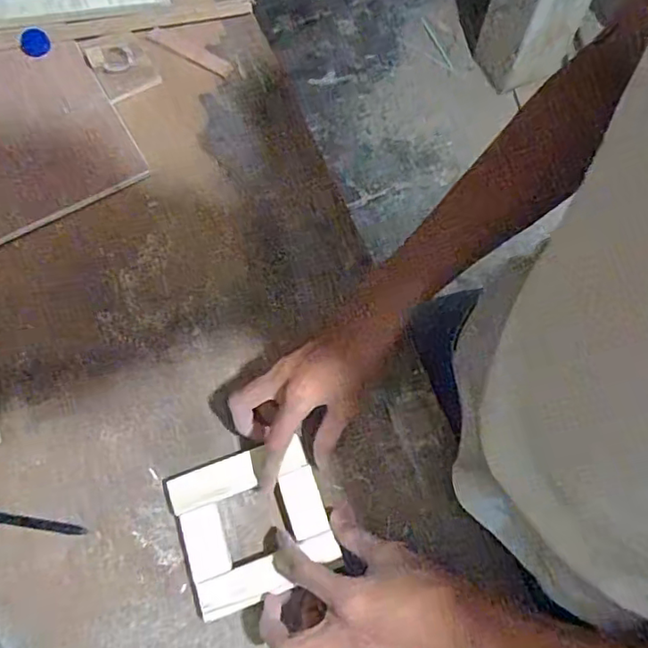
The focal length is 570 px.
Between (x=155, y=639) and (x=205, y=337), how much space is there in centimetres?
25.1

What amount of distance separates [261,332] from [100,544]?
0.225m

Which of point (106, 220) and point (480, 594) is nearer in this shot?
point (480, 594)

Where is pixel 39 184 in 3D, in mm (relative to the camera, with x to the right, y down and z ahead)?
(-310, -152, 611)

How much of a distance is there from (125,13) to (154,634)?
677 millimetres

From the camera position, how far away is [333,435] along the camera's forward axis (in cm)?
48.0

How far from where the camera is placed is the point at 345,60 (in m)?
1.789

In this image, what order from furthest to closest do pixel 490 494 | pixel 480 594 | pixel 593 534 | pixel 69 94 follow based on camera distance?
pixel 69 94, pixel 490 494, pixel 480 594, pixel 593 534

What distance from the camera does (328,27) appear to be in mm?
1846

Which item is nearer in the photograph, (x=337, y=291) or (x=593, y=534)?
(x=593, y=534)

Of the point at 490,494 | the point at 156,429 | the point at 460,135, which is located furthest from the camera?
the point at 460,135

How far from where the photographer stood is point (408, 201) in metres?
1.592

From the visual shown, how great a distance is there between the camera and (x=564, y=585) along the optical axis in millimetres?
420

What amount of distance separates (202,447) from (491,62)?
1.550 metres

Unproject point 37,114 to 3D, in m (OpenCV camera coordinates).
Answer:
(-0.327, -0.240, 0.635)

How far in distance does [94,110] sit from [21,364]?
302 mm

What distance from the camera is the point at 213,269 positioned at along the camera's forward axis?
57.9 centimetres

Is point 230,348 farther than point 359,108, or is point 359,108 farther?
point 359,108

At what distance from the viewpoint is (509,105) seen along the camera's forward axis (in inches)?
66.96

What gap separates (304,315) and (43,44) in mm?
472

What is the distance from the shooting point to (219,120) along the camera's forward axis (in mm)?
637

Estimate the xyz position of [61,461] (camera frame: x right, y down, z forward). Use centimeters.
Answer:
(-23.3, 12.0, 51.5)

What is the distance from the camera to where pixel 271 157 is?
621 millimetres
